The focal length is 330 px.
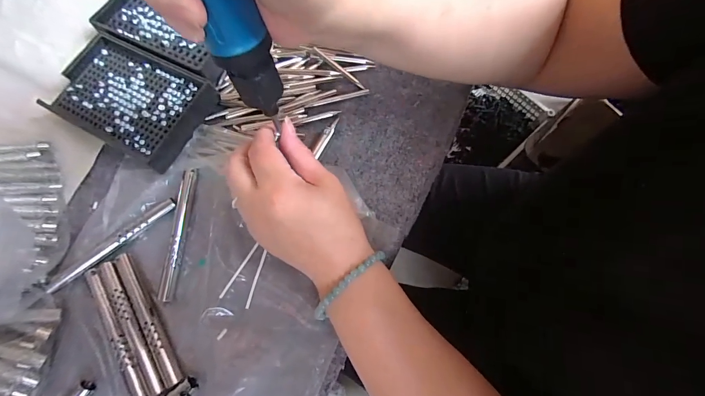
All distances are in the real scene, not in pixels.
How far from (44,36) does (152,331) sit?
1.101 feet

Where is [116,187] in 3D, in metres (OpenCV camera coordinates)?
(-0.206, -0.009, 0.285)

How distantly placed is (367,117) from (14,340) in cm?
32.0

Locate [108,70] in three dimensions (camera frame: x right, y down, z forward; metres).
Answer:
(-0.230, -0.121, 0.309)

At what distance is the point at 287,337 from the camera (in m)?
0.246

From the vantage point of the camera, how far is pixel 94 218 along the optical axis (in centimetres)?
27.9

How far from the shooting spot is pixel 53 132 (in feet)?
1.007

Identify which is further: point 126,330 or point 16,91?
point 16,91

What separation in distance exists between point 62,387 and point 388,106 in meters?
0.341

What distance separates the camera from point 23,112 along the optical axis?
322mm

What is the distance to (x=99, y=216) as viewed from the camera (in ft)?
0.914

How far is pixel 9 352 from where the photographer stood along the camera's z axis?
232mm

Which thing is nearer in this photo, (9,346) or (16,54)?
(9,346)

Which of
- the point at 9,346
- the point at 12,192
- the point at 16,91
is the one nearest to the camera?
the point at 9,346

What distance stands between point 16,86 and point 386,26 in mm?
397

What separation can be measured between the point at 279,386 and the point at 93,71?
1.080 ft

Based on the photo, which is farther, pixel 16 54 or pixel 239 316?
pixel 16 54

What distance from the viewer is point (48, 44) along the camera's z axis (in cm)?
33.9

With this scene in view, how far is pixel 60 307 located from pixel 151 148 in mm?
141

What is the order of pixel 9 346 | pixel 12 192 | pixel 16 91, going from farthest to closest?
1. pixel 16 91
2. pixel 12 192
3. pixel 9 346

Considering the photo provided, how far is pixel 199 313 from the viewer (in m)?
0.249

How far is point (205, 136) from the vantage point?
29.0cm

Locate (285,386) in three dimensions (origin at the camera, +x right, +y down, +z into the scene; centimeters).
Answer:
(-4.8, 13.5, 23.3)
